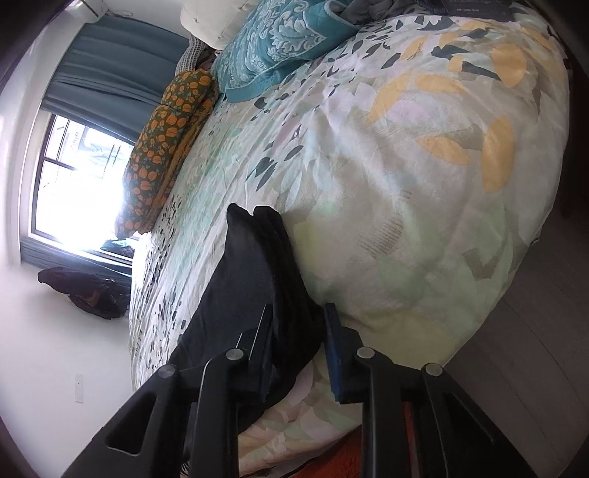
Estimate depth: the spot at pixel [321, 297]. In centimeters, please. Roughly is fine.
13 cm from the camera.
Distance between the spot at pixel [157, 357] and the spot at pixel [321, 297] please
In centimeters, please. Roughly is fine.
Straight line: 54 cm.
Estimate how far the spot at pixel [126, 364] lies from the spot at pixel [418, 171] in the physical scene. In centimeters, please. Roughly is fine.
Somewhere around 295 cm.
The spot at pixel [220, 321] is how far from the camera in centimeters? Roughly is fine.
About 20 cm from the camera.
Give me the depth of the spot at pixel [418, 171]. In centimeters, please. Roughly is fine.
I'd estimate 10 cm.
